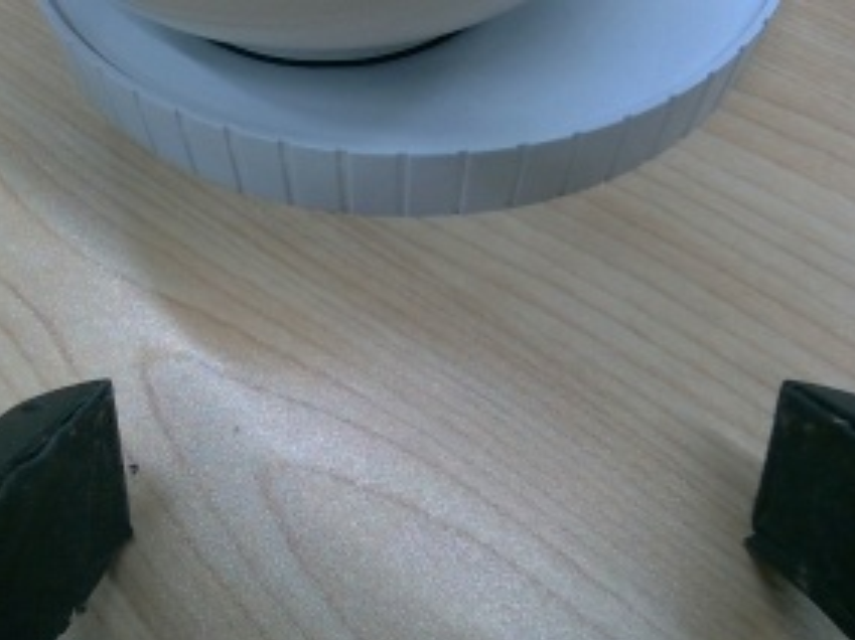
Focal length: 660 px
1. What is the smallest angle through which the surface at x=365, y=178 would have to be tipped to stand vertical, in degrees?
6
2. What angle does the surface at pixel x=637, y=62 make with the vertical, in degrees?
86
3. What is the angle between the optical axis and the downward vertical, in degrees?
31
